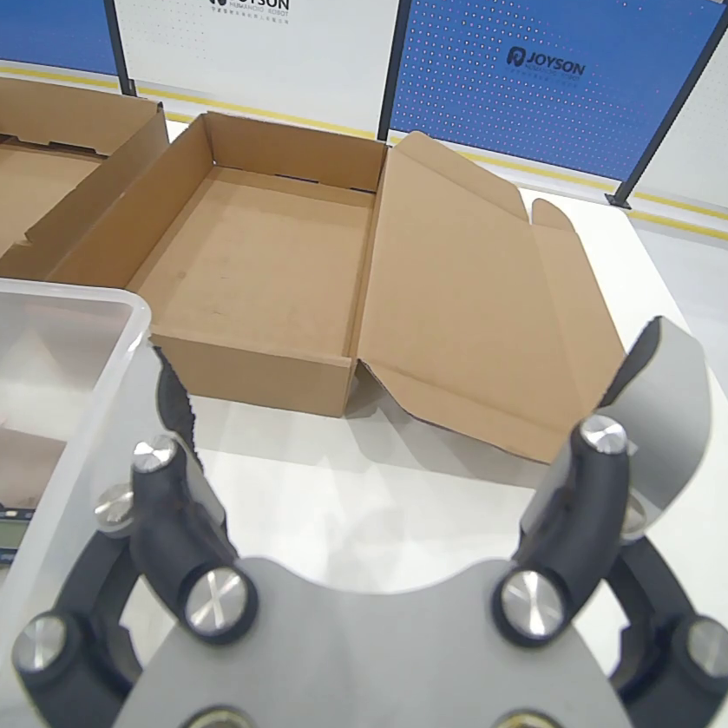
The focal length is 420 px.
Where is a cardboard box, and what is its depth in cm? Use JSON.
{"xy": [285, 256], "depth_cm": 41.6}
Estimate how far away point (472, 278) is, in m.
0.380
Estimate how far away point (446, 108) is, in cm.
223.6
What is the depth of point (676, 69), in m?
1.934
